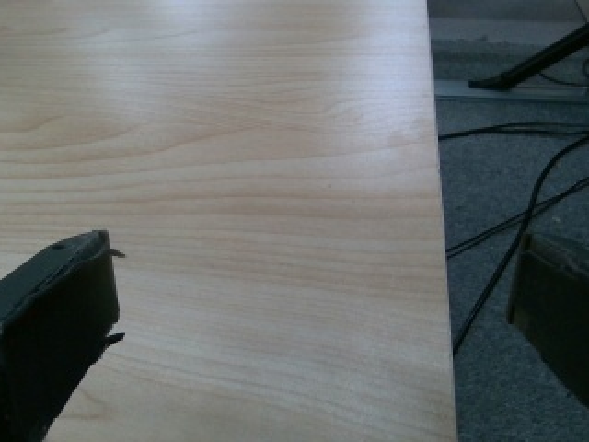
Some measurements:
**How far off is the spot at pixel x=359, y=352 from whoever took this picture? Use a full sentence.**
Relative to the camera, the spot at pixel x=359, y=352 sits at a depth of 12.5 cm.

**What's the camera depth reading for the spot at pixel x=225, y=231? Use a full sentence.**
Relative to the camera, the spot at pixel x=225, y=231 sits at a depth of 15.7 cm.

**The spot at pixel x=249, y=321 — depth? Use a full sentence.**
The image puts the spot at pixel x=249, y=321 at a depth of 13.3 cm.

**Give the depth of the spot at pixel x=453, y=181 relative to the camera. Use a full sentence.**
The spot at pixel x=453, y=181 lies at roughly 101.9 cm from the camera.

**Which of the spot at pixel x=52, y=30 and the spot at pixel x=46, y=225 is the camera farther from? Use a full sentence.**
As for the spot at pixel x=52, y=30 and the spot at pixel x=46, y=225, the farther away is the spot at pixel x=52, y=30.

